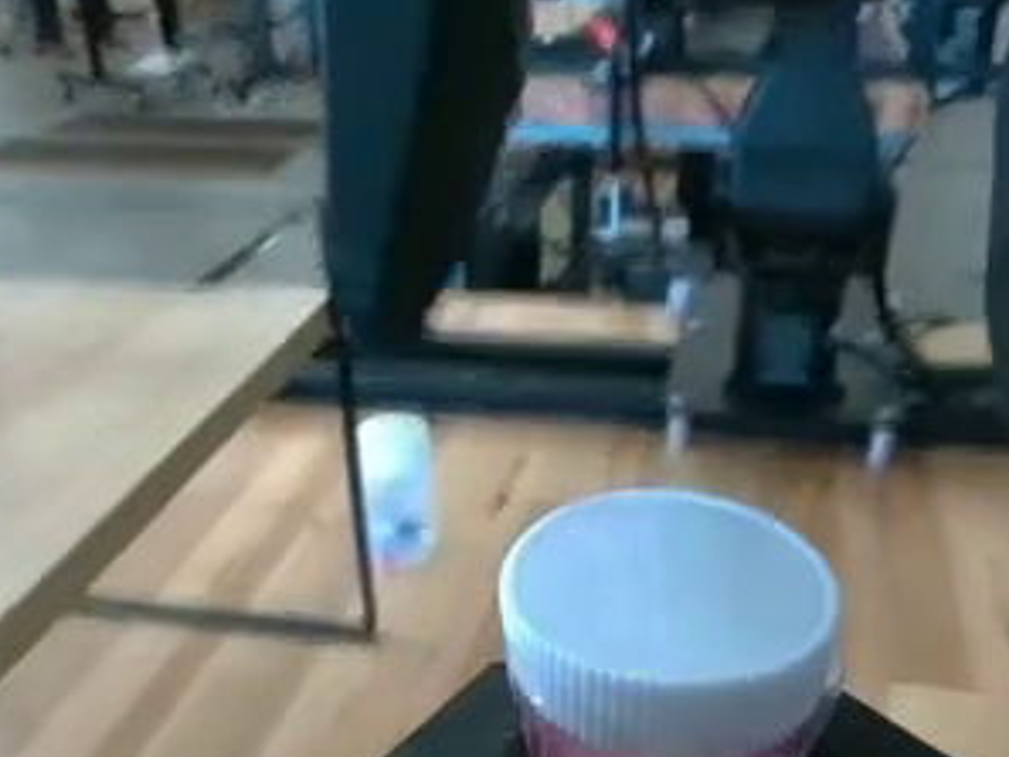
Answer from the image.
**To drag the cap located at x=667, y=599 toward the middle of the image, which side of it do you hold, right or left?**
Left.

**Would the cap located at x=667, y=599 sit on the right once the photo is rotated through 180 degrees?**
No.

